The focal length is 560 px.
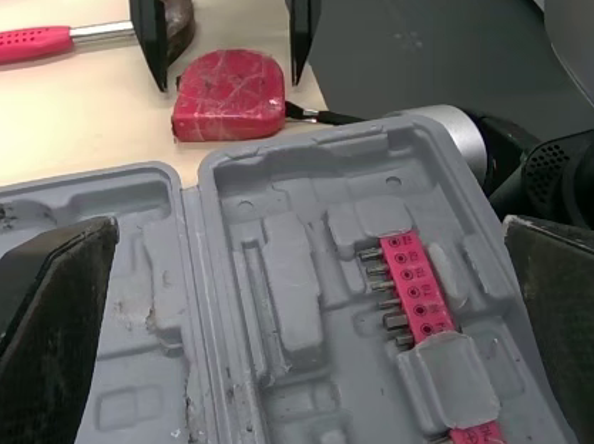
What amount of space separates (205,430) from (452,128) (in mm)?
205

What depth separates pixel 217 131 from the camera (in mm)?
279

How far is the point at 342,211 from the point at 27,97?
7.74 inches

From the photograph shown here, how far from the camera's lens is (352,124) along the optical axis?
26.5 cm

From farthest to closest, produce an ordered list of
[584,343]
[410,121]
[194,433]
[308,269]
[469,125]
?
[469,125] > [410,121] > [308,269] > [194,433] > [584,343]

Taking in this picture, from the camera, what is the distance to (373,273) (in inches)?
8.99

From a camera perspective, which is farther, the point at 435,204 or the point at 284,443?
the point at 435,204

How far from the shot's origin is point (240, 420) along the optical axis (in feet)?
0.628

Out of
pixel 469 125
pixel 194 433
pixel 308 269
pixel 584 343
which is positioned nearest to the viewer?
pixel 584 343

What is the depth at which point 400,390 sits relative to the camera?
0.675 feet

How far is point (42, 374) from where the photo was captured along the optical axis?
0.066 m

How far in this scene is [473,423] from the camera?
190 millimetres

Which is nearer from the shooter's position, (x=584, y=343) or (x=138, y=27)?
(x=584, y=343)

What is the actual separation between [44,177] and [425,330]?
0.192m

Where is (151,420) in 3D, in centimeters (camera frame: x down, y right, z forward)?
(6.9, -5.0, 19.8)

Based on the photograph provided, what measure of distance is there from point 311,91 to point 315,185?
0.072m

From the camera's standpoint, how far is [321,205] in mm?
251

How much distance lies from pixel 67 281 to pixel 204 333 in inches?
5.50

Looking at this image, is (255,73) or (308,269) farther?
(255,73)

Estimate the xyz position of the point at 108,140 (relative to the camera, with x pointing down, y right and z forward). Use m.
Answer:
(-0.043, -0.098, 0.287)

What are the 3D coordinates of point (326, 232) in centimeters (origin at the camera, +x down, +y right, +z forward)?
(0.4, 1.3, 24.1)

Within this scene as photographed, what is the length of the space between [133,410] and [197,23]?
24.3cm

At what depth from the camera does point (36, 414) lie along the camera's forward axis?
0.065 meters
